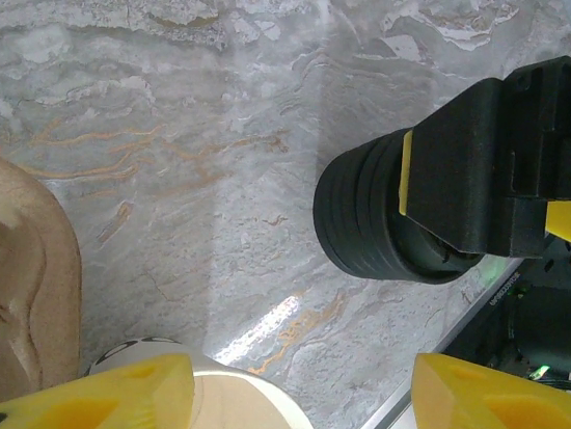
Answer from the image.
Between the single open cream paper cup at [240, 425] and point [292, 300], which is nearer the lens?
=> single open cream paper cup at [240, 425]
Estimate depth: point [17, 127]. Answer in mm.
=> 194
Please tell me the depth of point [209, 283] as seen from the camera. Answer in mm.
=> 230
